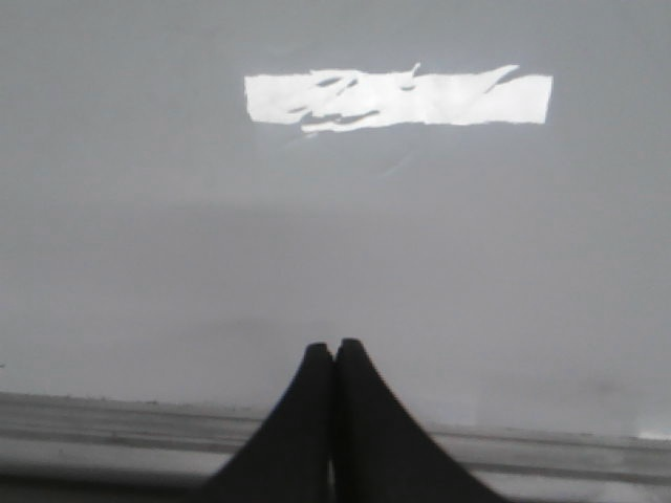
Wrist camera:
> From this vantage point, how far off is the surface at x=597, y=356 (inches)? Leave out the unit.
7.1
> Tell me how far into the scene the surface at x=253, y=134 sits, measured from the camera. [inches] Leave out the unit.
6.8
> Tell me how far into the scene the surface at x=239, y=433 sits, measured from the camera. [inches] Leave out the unit.
6.5
> Tell me the distance from the viewpoint to the surface at x=381, y=351. [inches] Leave out the unit.
6.8
> How far off is the surface at x=632, y=334 from whoever took this picture (inches)? Leave out the unit.
7.1
> What depth does the camera see the surface at x=339, y=451 at (inches)? Leave out the unit.
3.7
> Please estimate how far the surface at x=605, y=135 lies from the surface at x=239, y=433. [inches] Leave out the unit.
6.2
> dist the surface at x=381, y=351 to the surface at x=632, y=334 (inches)? Leave out the unit.
3.5
